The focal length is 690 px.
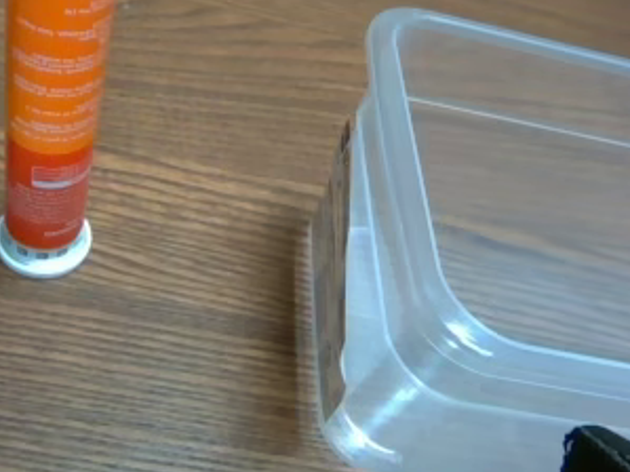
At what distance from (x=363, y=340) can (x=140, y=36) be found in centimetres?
21.3

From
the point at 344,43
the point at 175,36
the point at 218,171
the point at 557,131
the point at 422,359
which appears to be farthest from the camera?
the point at 344,43

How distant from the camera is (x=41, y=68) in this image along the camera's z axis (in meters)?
0.166

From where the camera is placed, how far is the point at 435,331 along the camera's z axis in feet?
0.516

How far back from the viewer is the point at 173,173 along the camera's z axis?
0.935ft

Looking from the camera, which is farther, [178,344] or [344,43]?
[344,43]

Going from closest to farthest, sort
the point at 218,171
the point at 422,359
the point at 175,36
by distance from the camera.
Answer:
the point at 422,359
the point at 218,171
the point at 175,36

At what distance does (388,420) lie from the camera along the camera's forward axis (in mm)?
203

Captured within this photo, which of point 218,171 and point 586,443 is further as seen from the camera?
point 218,171

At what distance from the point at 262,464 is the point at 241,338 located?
0.046 meters

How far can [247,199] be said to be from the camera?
0.950 feet

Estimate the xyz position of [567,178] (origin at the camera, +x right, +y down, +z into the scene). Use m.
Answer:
(0.102, -0.024, 0.292)

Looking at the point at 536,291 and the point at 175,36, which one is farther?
the point at 175,36

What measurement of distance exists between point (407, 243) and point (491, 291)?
0.494 ft

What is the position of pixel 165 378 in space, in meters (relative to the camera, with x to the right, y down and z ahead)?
(-0.051, 0.048, 0.229)

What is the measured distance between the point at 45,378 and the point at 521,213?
0.714 ft

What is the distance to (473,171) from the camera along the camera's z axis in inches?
11.17

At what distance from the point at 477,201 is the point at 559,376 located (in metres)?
0.153

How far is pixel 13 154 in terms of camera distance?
19.3 cm

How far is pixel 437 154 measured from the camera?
0.894 feet

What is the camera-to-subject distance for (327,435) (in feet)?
0.763

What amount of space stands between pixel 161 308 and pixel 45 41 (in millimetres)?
113

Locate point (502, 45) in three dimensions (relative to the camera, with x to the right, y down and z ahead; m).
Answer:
(0.062, -0.064, 0.236)
